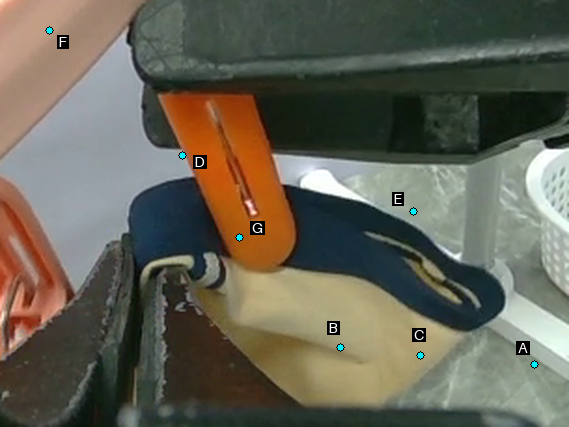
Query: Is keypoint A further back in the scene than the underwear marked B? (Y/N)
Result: Y
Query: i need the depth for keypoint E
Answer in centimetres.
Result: 70.0
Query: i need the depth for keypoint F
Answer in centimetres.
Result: 11.0
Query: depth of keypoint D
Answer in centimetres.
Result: 62.2
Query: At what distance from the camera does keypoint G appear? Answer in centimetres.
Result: 14.3
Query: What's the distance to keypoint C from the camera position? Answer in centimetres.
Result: 16.0
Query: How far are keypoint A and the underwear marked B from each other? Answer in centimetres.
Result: 45.6
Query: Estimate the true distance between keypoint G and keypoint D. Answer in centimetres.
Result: 48.9
